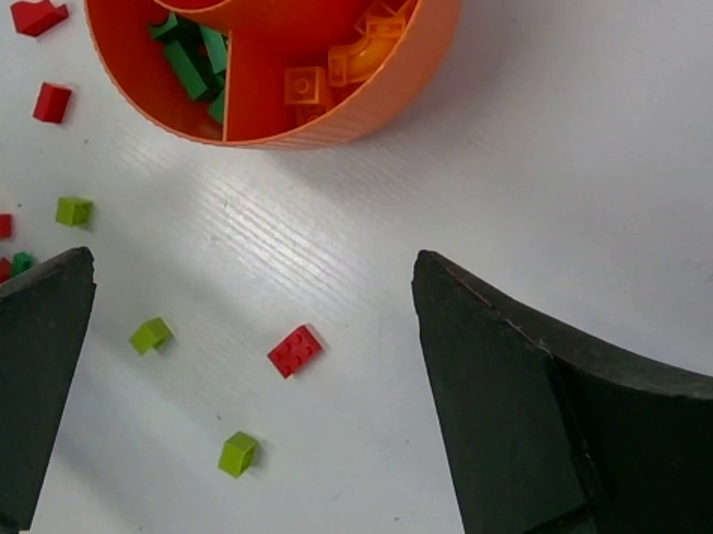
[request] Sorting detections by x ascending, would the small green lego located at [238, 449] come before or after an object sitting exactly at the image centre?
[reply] before
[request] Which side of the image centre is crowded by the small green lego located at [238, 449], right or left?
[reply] left
